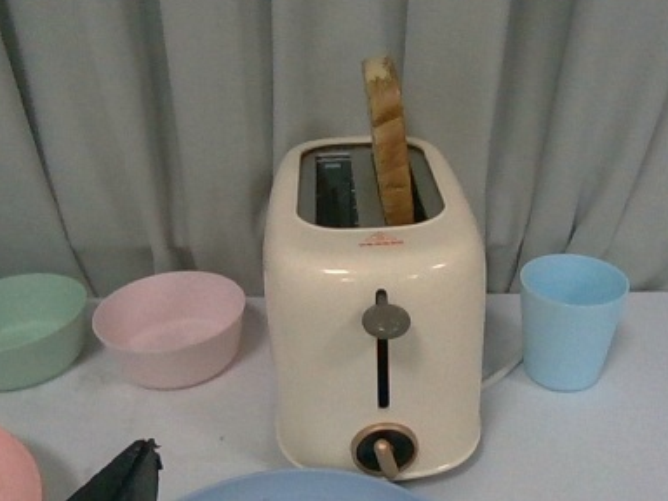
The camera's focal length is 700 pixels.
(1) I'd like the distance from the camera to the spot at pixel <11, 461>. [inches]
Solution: Its depth is about 16.9 inches.
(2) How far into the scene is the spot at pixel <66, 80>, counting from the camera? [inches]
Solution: Close to 21.0 inches.
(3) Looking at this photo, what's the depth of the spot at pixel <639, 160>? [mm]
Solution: It's about 542 millimetres away.
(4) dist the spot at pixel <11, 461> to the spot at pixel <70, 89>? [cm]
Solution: Straight line: 27.6 centimetres.
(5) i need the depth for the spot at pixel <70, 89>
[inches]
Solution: Approximately 21.2 inches.
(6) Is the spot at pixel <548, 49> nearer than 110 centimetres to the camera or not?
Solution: yes
